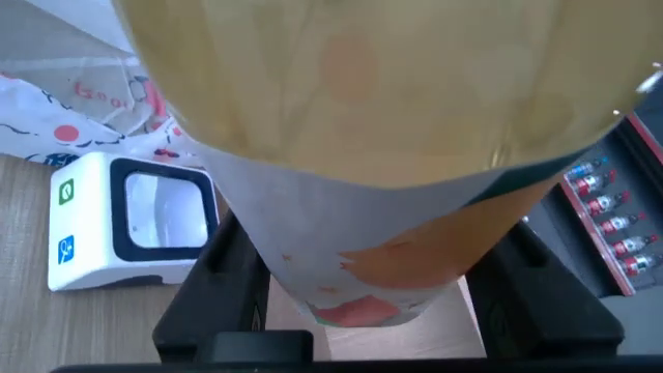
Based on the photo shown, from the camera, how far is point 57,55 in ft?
1.01

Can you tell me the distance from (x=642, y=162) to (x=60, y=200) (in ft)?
6.85

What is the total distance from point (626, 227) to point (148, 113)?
6.378 feet

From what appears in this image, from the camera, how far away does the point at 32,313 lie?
22.8 centimetres

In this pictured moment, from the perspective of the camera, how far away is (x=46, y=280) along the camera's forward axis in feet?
0.79

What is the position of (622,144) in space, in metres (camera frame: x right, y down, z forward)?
(1.397, -0.197, 1.582)

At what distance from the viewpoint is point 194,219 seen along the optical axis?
297 millimetres

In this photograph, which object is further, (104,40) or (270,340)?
(104,40)

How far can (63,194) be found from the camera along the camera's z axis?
9.91 inches

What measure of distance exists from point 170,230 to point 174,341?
23.1cm

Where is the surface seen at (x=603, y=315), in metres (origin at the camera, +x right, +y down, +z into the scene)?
(0.058, 0.028, 0.071)

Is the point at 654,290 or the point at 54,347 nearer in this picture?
the point at 54,347

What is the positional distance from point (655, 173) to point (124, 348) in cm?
203.7

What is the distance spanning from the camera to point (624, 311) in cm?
147.2

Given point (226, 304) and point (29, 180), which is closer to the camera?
point (226, 304)

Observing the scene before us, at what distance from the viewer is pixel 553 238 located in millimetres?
1644

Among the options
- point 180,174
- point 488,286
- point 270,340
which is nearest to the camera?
point 270,340

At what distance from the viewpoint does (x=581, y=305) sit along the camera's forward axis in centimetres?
7.3

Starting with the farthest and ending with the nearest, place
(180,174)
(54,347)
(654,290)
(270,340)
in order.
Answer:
1. (654,290)
2. (180,174)
3. (54,347)
4. (270,340)

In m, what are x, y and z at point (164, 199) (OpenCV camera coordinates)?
(-0.138, 0.011, 0.282)

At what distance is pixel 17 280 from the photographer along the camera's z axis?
227mm

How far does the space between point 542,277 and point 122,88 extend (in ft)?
1.35

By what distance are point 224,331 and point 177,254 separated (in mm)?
226
